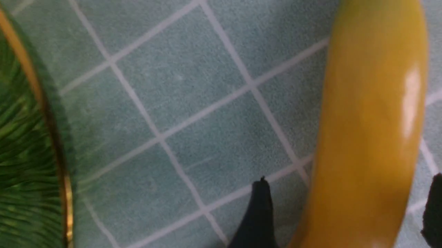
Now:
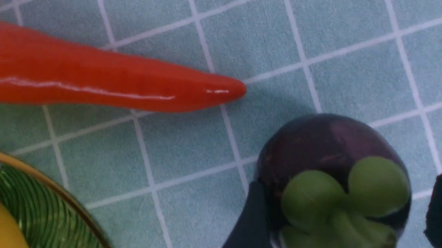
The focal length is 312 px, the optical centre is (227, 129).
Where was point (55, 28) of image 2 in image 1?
out of view
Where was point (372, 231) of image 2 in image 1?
out of view
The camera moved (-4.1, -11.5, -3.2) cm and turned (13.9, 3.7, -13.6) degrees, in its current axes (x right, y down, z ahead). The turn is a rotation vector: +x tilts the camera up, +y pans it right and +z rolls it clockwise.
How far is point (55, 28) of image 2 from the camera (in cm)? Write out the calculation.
In image 1: out of view, so can't triangulate
Depth by eye ≈ 17.7 cm
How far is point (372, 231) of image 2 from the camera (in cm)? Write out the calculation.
In image 1: out of view, so can't triangulate
Depth by eye ≈ 9.0 cm
